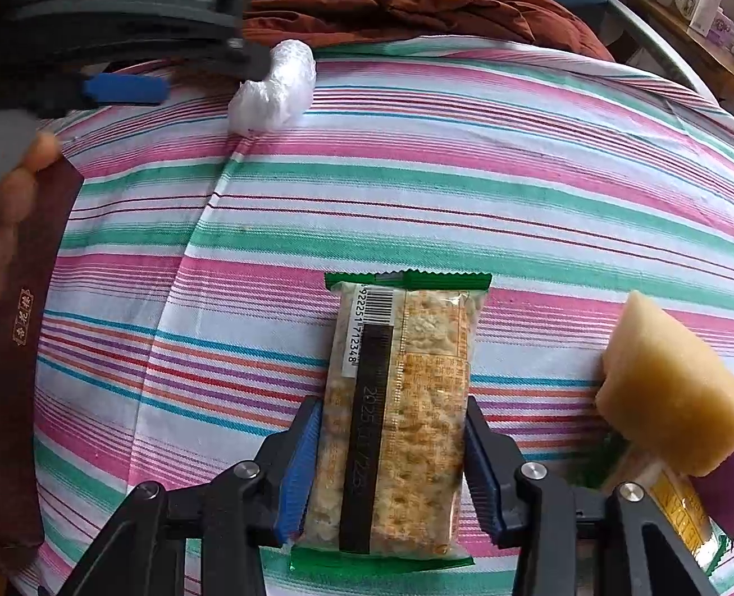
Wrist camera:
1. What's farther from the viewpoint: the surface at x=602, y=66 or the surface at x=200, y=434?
The surface at x=602, y=66
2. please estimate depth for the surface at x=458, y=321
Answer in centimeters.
Approximately 11.7 cm
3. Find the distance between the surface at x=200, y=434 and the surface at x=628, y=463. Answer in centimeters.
Approximately 16.8 cm
